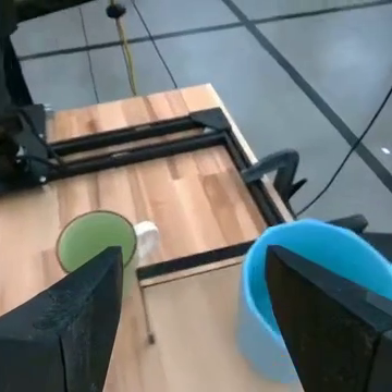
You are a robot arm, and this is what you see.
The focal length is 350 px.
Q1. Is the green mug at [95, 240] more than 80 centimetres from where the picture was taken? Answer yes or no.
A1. No

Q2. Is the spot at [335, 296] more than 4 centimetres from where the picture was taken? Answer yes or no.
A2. Yes

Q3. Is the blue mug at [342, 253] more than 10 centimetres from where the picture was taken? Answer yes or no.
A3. Yes

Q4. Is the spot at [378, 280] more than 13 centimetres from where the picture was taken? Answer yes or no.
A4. Yes

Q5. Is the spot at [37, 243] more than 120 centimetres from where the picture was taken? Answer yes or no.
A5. No

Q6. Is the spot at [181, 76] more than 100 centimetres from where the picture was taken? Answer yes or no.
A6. Yes

